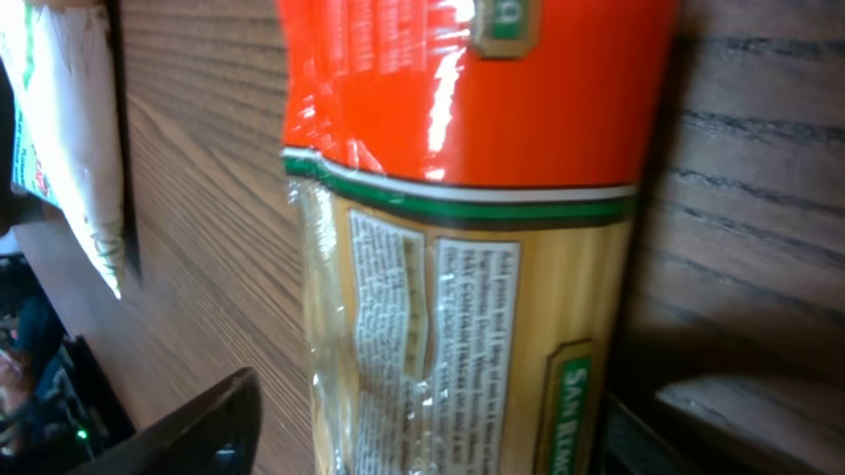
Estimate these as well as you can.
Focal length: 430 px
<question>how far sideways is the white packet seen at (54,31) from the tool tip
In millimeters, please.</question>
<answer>left: 180 mm</answer>
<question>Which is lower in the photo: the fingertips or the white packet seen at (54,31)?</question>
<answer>the fingertips</answer>
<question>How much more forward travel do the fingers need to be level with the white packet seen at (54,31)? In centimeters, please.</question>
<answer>15.9 cm</answer>
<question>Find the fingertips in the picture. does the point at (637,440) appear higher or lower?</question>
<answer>lower</answer>
